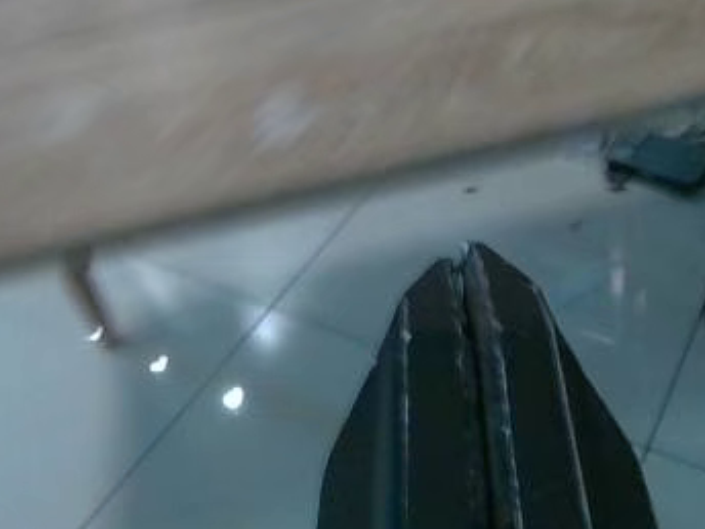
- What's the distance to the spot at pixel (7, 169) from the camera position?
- approximately 30.9 cm
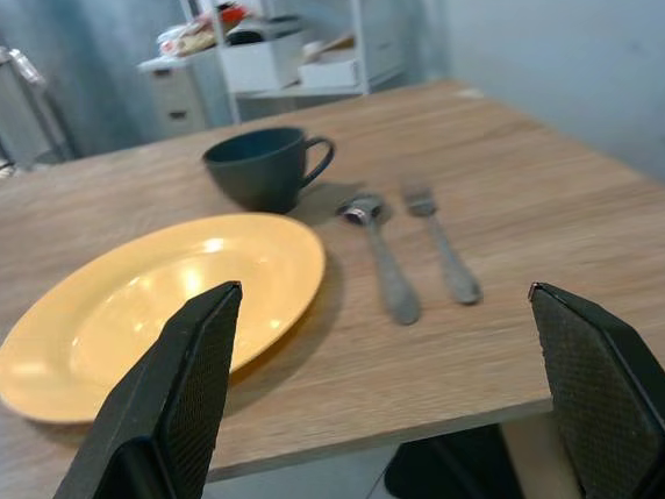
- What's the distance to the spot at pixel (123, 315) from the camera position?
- approximately 33.9 cm
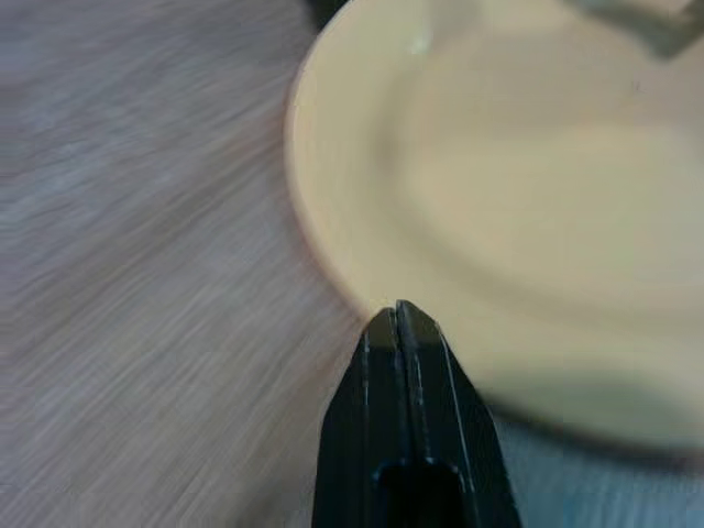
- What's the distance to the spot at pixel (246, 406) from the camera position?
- approximately 11.4 cm
